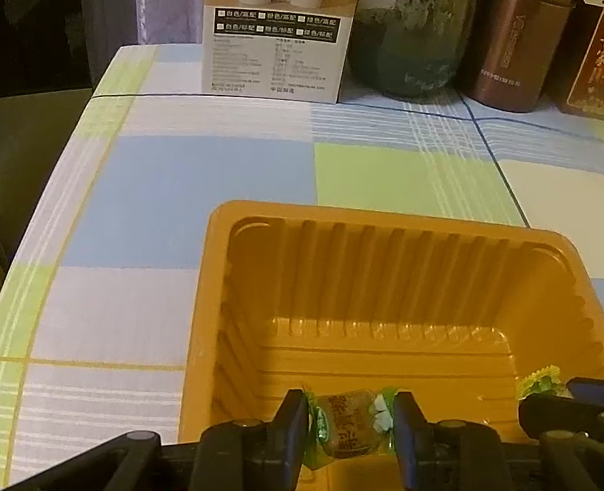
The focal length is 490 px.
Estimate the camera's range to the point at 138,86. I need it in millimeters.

460

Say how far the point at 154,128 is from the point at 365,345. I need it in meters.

0.267

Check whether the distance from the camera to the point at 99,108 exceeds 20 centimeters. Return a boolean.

True

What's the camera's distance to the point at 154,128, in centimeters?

41.1

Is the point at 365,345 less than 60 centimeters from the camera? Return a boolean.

True

